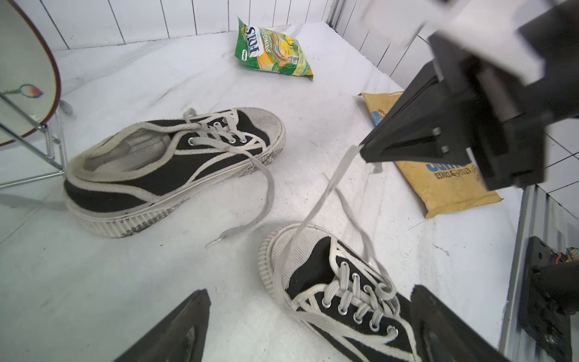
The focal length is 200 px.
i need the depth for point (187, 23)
roughly 39.0 centimeters
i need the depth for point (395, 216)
roughly 32.0 centimeters
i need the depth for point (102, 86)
roughly 27.6 centimeters
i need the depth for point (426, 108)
roughly 13.1 centimeters
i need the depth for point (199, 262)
roughly 21.0 centimeters
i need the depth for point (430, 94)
roughly 13.0 centimeters
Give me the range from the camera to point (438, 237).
roughly 32.3 centimeters
